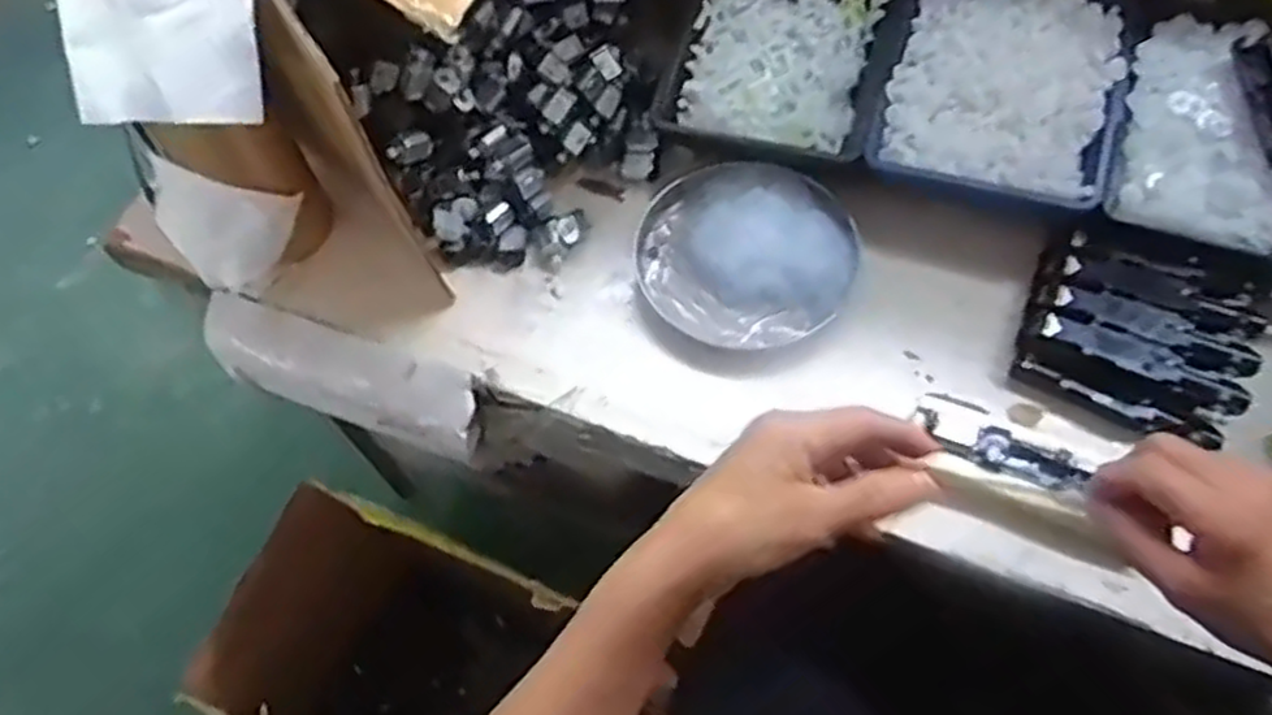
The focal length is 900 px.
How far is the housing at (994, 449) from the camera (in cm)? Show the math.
Opposite edges: (915, 409), (1086, 483)
True span ≈ 10.7 cm
Span in pixels = √((1086 − 915)² + (483 − 409)²) = 186 px
Distance = focal length × true span ÷ span in pixels = 900 × 10.7 ÷ 186 = 51.8 cm
